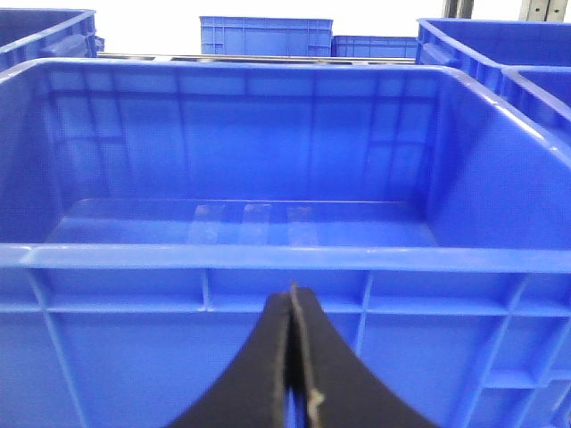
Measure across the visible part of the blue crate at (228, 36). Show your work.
True size: about 33.6 cm
Edge pixels: (202, 35), (330, 38)
Size in pixels = sqrt((330 - 202)^2 + (38 - 35)^2) = 128 px
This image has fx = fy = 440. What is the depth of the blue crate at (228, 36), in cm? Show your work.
Depth = focal length * true size / size in pixels = 440 * 33.6 / 128 = 115.5 cm
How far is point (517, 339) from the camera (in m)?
0.196
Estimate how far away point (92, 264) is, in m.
0.167
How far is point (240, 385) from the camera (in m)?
0.073
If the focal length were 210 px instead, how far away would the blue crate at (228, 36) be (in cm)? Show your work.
Depth = focal length * true size / size in pixels = 210 * 33.6 / 128 = 55.1 cm
